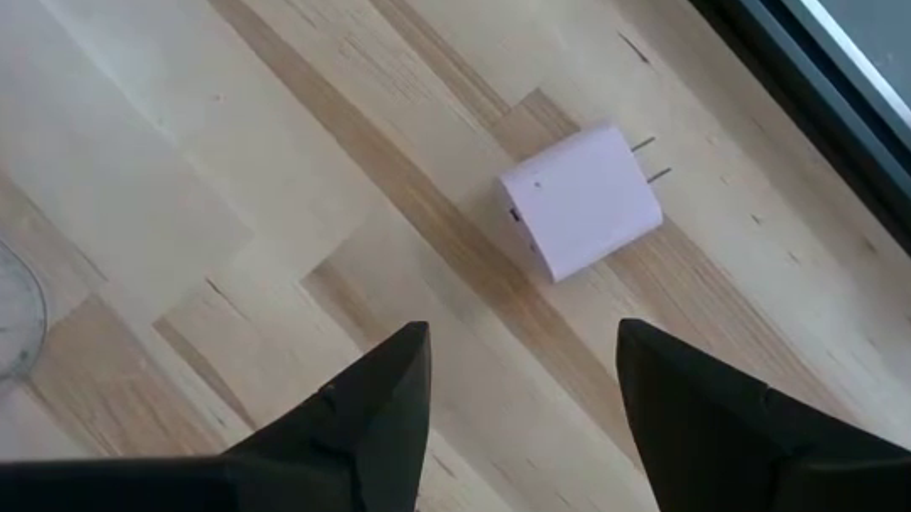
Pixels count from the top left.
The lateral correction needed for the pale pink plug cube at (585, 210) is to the right.
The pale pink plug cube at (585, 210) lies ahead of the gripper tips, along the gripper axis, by 80 mm.
